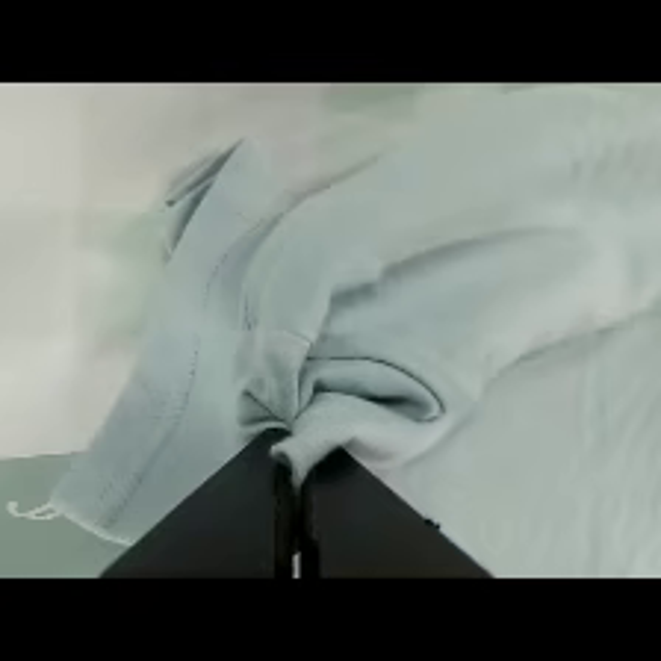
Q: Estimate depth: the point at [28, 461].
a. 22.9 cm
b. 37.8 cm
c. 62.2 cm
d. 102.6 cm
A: a
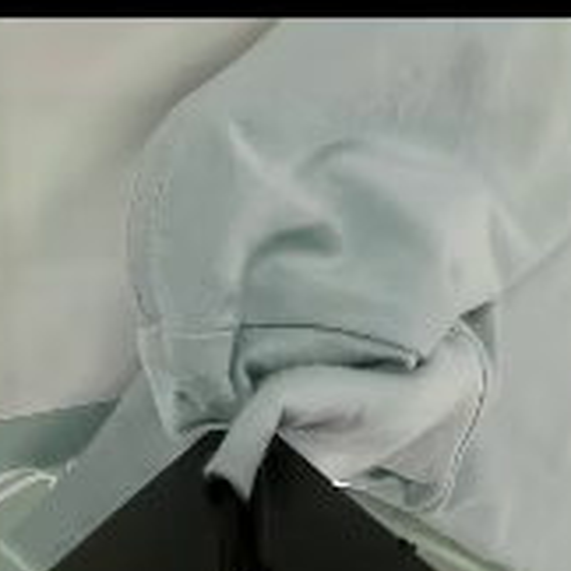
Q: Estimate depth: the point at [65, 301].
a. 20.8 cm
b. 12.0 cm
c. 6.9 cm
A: a
